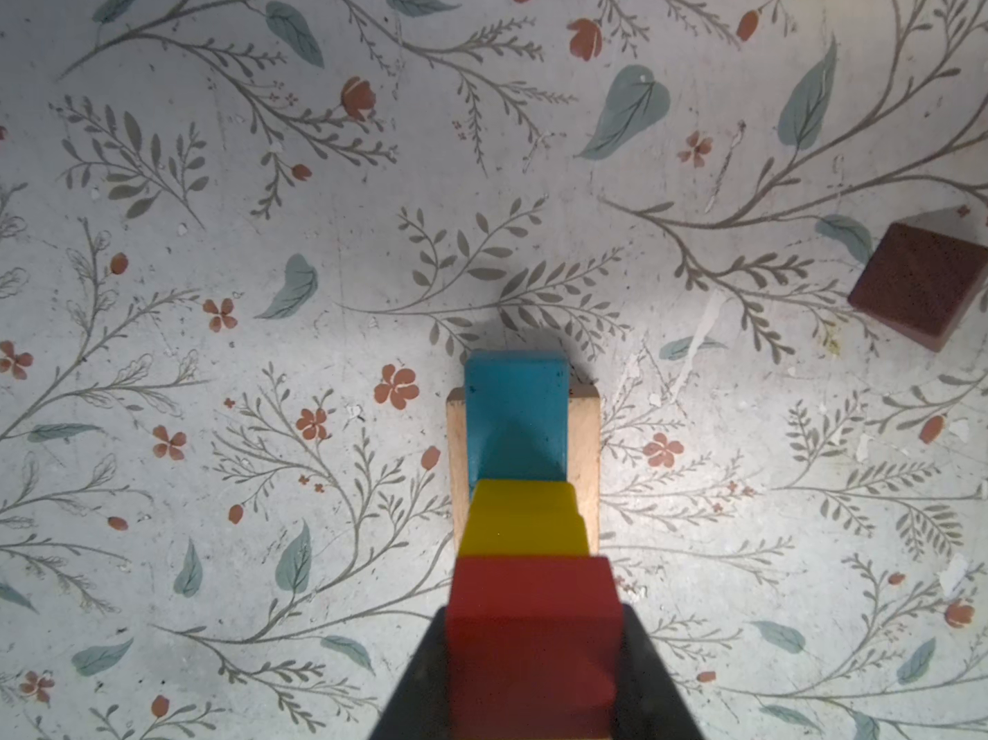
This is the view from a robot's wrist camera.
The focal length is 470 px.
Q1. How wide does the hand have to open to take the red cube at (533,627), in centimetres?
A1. 3.0 cm

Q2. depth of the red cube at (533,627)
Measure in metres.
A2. 0.079 m

